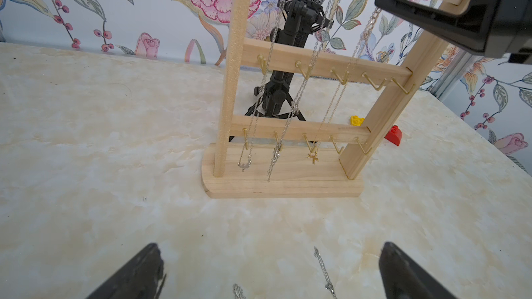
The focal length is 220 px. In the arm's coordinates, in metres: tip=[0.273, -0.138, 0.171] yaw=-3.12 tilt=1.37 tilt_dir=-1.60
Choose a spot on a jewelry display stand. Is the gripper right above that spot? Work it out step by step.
Jewelry display stand: at (301, 61)
Spot straight below the gripper: below the image
Offset right in the image ≈ 0.027 m
Offset up in the image ≈ 0.173 m
Image right, in the arm's axes = (cos(yaw), sin(yaw)) = (cos(-3.12), sin(-3.12)) = (-1.000, -0.022)
Image up, in the arm's axes = (-sin(yaw), cos(yaw)) = (0.022, -1.000)
Move = offset right × image right + offset up × image up = 0.027 × (-1.000, -0.022) + 0.173 × (0.022, -1.000) = (-0.023, -0.174) m
Goal = tip + move = (0.273, -0.138) + (-0.023, -0.174) = (0.250, -0.312) m
Distance to move = √((-0.023)² + (-0.174)²) = 0.176 m
Lined up (within 0.02 m)? 0.176 ≥ 0.02, so no
